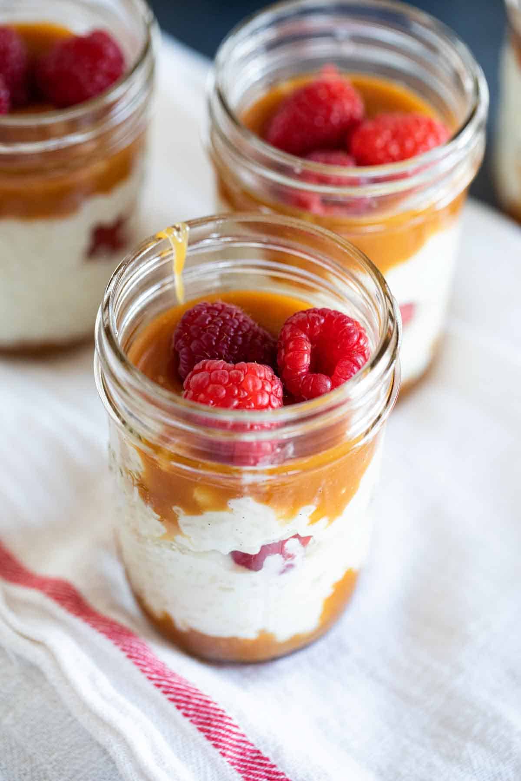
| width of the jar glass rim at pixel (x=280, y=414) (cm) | 7.0 |
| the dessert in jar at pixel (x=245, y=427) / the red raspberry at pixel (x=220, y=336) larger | dessert in jar |
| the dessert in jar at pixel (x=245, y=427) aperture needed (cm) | 6.6 |
